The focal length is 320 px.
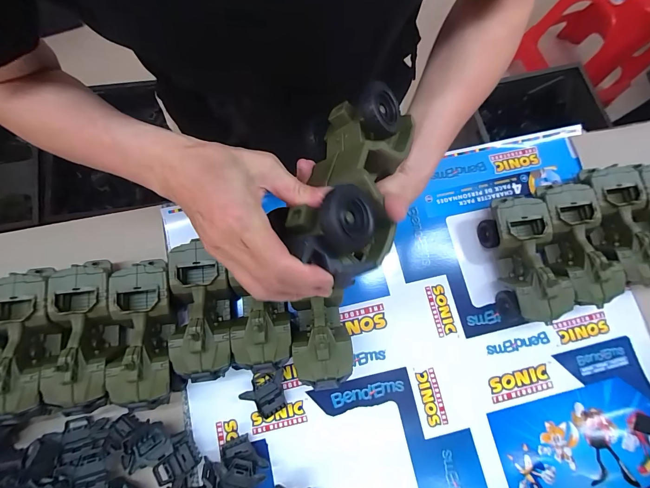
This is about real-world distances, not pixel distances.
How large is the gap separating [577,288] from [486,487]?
1.004 feet

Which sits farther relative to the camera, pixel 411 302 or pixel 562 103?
pixel 562 103

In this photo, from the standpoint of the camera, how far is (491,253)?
1.679ft

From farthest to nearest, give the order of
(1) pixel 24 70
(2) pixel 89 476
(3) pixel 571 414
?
(3) pixel 571 414
(2) pixel 89 476
(1) pixel 24 70

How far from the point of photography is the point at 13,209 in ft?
4.000

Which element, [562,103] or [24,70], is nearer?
[24,70]

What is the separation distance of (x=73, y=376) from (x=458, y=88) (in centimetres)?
54.3

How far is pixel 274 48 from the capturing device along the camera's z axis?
27.0 cm

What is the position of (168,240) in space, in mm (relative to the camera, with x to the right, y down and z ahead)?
(-248, -6, 502)

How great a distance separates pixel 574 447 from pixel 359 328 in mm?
349

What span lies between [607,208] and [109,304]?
72.5cm

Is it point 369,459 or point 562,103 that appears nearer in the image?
point 369,459

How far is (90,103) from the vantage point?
0.247 metres

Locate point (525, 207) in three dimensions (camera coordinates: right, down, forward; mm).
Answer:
(299, -55, 472)

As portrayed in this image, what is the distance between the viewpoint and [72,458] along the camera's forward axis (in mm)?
414

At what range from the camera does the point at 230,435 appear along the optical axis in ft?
1.469

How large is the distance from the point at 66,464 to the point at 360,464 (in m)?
0.385

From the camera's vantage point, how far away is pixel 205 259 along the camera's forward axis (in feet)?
1.420

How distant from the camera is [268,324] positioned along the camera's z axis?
0.413m

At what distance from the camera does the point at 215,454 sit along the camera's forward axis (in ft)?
1.450

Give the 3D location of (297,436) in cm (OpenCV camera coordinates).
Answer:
(-3.9, 27.3, 44.8)

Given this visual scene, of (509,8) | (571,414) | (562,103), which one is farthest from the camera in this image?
(562,103)

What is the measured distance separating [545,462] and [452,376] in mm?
171
